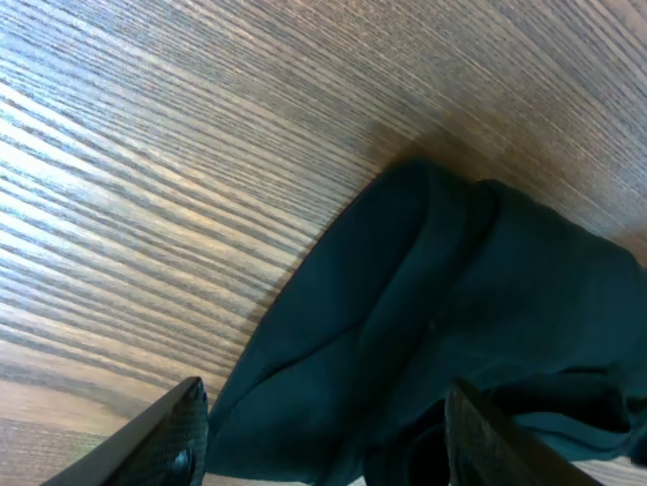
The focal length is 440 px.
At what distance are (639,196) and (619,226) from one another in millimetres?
16

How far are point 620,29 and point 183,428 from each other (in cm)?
19.4

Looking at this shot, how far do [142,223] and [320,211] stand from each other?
6.7 cm

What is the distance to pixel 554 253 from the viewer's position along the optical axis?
180 mm

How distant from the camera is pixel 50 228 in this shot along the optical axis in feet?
0.51

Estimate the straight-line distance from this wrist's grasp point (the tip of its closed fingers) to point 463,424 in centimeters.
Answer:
2.9

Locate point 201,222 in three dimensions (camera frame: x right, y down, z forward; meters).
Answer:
(-0.046, -0.008, 0.166)

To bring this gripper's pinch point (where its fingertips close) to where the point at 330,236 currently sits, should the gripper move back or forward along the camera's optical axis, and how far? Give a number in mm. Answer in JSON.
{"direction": "forward", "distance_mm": 83}

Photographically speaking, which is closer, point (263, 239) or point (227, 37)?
point (227, 37)

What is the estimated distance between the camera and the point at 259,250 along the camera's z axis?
0.18 meters

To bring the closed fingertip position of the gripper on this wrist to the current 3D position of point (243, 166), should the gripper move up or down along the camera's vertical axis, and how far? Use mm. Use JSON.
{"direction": "up", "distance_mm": 61}

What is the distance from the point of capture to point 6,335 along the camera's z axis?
0.576 feet

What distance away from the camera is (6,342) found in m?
0.18

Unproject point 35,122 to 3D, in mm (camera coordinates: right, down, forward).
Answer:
(-90, -38, 137)

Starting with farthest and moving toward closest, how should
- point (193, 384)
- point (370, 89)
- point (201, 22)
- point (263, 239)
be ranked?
1. point (263, 239)
2. point (370, 89)
3. point (201, 22)
4. point (193, 384)

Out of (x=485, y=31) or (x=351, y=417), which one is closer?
(x=485, y=31)

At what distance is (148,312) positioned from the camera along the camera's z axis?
18.3cm

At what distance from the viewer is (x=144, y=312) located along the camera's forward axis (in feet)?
0.60

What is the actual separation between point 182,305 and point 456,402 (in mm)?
131

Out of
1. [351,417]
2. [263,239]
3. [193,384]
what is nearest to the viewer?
[193,384]

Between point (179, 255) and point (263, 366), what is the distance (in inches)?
2.61

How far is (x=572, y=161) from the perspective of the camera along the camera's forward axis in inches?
7.32

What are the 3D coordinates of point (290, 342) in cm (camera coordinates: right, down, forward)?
(-1.5, 4.4, 19.6)

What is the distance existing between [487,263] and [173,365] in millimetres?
146

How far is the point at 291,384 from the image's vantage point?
20.5 cm

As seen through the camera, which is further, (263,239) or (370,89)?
(263,239)

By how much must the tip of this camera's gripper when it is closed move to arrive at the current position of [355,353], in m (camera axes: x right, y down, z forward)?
(0.014, 0.016, 0.103)
